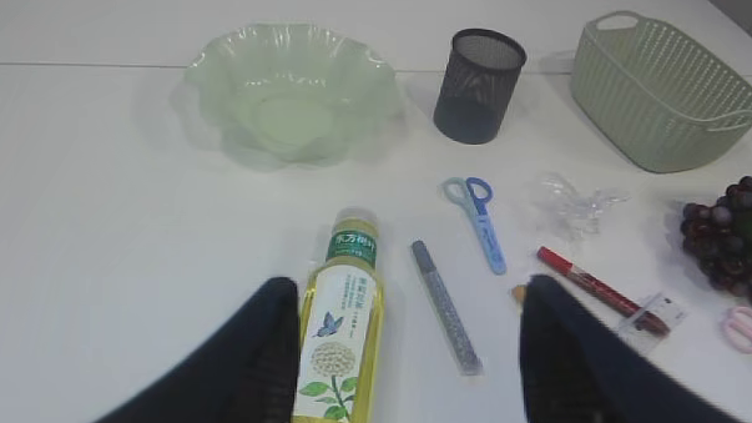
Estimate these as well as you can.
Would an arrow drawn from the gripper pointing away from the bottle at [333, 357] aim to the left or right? right
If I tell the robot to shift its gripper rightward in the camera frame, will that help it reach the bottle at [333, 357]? no
